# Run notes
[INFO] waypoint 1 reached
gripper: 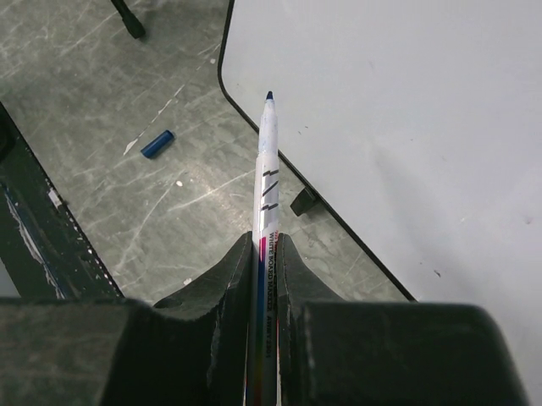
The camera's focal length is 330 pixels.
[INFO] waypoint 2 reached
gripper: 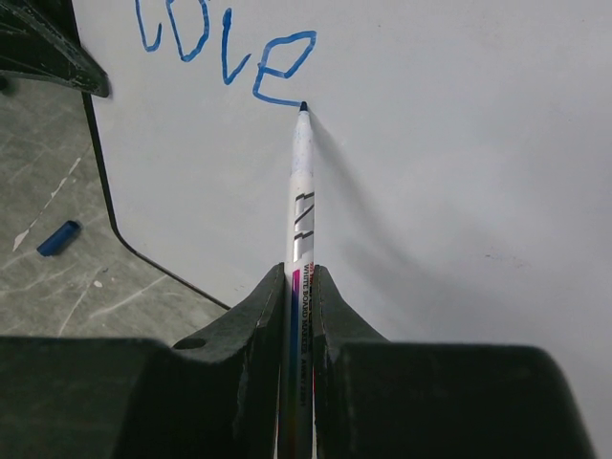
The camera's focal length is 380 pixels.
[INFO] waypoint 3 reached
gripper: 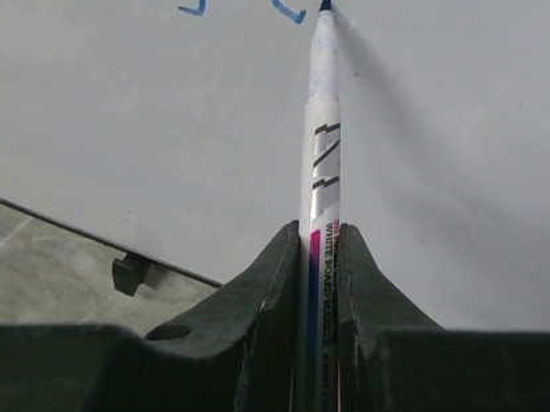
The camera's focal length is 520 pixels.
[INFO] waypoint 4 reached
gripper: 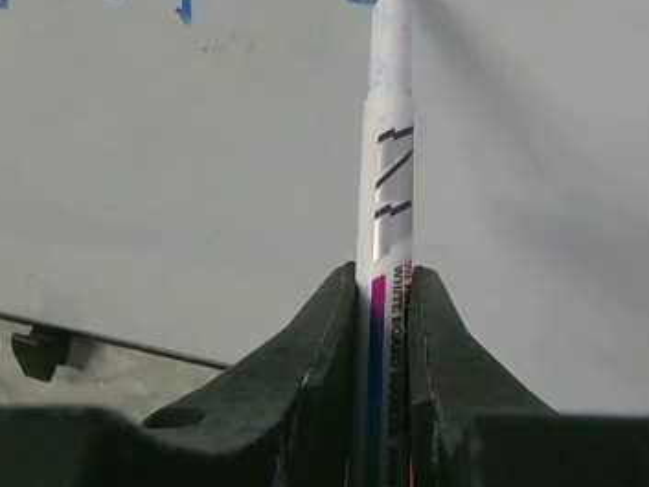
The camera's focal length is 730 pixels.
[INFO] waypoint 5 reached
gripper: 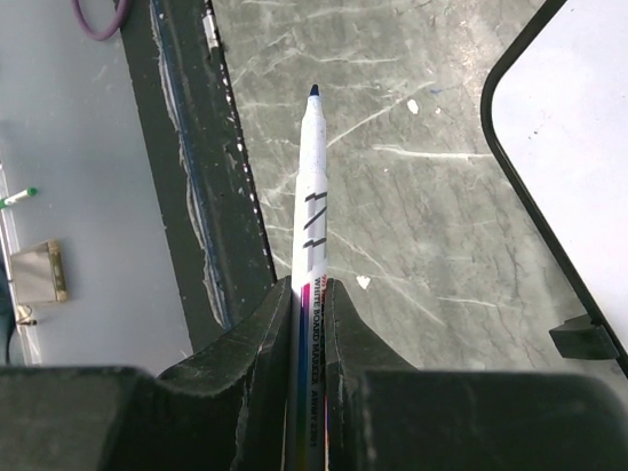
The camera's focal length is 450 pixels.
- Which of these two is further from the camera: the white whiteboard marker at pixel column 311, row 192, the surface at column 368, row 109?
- The surface at column 368, row 109
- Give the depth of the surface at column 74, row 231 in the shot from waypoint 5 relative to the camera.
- Around 0.524 meters
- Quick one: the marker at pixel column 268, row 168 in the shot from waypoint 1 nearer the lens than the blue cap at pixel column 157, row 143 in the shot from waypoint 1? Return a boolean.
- True
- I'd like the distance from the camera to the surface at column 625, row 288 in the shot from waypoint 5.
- Around 0.159 meters
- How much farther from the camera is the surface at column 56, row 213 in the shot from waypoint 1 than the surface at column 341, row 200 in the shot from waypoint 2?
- 0.237 meters
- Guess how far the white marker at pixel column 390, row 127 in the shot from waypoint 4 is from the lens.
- Around 0.134 meters
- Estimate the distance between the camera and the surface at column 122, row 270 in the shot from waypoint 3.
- Around 0.323 meters
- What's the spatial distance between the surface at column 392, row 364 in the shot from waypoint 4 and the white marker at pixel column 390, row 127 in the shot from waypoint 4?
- Around 0.044 meters
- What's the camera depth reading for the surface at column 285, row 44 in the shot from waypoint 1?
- Around 0.254 meters
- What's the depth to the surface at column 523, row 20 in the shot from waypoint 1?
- Around 0.164 meters
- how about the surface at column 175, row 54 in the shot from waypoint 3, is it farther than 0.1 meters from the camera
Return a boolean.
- True
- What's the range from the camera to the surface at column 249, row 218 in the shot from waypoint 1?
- Around 0.333 meters
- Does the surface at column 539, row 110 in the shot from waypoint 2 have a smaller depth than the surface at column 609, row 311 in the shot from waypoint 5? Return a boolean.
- True
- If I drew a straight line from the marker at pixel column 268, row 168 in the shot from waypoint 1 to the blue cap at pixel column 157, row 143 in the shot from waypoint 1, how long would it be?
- Around 0.272 meters
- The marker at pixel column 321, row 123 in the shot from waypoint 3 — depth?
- Around 0.132 meters
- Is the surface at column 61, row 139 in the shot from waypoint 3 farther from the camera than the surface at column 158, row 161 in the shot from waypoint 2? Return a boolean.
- True
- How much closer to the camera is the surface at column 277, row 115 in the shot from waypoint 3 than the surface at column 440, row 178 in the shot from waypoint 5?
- 0.038 meters
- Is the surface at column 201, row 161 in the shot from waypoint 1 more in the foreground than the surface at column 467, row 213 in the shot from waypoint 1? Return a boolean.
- False
